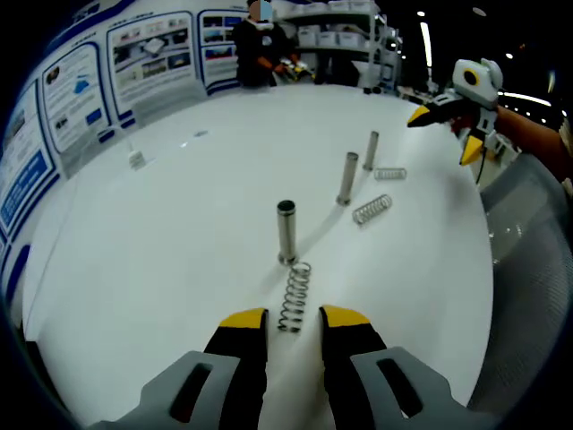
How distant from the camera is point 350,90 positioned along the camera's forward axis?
1.029 m

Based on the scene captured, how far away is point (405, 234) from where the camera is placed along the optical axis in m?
0.168

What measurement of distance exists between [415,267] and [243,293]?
5.89 inches

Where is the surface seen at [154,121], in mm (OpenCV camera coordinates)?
(-678, -492, 683)

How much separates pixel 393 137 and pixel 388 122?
15.7 centimetres

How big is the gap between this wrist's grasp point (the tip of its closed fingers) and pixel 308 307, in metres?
0.014

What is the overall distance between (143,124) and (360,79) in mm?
2244

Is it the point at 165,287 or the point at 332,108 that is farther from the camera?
the point at 332,108

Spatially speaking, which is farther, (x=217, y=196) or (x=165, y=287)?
(x=217, y=196)

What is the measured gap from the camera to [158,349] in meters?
0.092

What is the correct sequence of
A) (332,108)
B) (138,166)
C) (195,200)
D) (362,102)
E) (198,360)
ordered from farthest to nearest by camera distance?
(362,102) → (332,108) → (138,166) → (195,200) → (198,360)

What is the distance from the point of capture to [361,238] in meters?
0.166

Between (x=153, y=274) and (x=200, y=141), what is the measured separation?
30.9cm

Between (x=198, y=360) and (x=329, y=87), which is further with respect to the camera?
(x=329, y=87)

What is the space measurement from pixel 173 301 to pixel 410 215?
251 millimetres

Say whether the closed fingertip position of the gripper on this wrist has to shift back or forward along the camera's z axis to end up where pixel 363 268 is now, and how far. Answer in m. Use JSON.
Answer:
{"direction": "forward", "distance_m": 0.029}

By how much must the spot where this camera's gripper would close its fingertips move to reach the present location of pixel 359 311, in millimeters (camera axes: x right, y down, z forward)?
(47, 8, 4)

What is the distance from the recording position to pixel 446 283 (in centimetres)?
12.4

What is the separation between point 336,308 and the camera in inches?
3.79

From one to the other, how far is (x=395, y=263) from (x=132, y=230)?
11.40 inches

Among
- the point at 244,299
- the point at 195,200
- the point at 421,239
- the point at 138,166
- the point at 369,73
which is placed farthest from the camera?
the point at 369,73

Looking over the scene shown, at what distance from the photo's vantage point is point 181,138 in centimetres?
38.6

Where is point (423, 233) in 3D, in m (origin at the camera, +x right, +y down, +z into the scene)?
(0.143, 0.015, 0.167)

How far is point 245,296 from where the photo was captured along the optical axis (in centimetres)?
13.1

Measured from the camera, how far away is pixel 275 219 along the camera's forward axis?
18.6 cm

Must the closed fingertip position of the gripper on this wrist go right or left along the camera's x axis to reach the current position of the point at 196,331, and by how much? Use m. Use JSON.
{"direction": "left", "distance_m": 0.070}

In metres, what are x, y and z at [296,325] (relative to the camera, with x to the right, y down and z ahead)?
(0.005, 0.072, 0.115)
